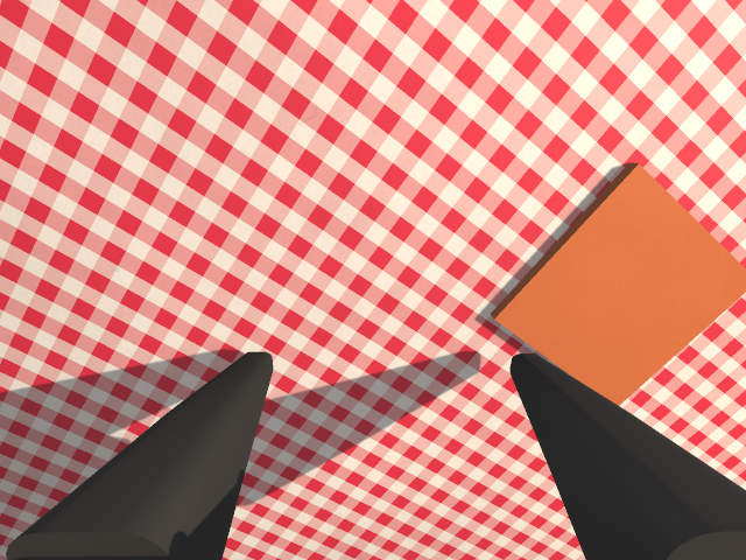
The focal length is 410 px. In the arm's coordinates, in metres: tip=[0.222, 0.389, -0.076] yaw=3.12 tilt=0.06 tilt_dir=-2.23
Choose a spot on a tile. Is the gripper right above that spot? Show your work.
Tile: pixel (624, 287)
Spot straight below the gripper: (389, 348)
Gap right in the image ~ 0.057 m
Gap up in the image ~ 0.018 m
Image right, in the arm's axes = (cos(yaw), sin(yaw)) = (cos(3.12), sin(3.12)) = (-1.000, 0.022)
Image up, in the arm's axes = (-sin(yaw), cos(yaw)) = (-0.022, -1.000)
Move = gap right * image right + gap up * image up = 0.057 * (-1.000, 0.022) + 0.018 * (-0.022, -1.000) = (-0.057, -0.017) m
New position = tip + move = (0.222, 0.389) + (-0.057, -0.017) = (0.165, 0.372) m
Length of the move = sqrt((-0.057)**2 + (-0.017)**2) = 0.059 m
Lined up (within 0.02 m)? 0.059 >= 0.02, so no
